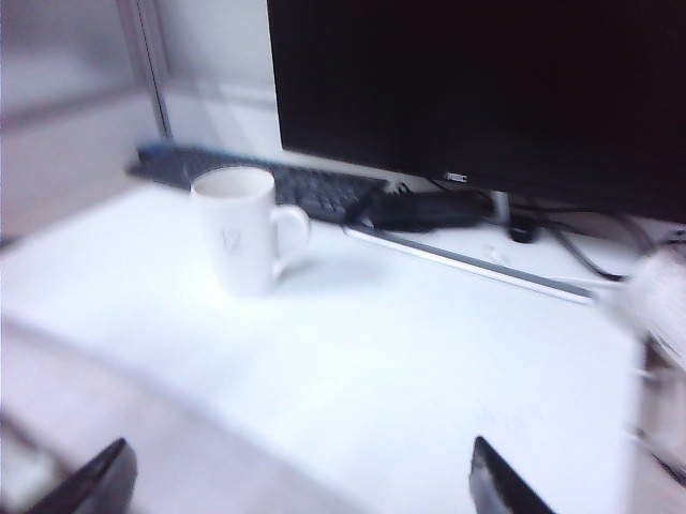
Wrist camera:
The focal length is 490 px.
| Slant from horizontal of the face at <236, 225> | 86 deg |
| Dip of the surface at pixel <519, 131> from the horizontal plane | 89 deg |
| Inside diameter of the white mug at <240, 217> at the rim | 78 mm |
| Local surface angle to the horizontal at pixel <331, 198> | 1 deg |
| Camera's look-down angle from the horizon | 31 deg |
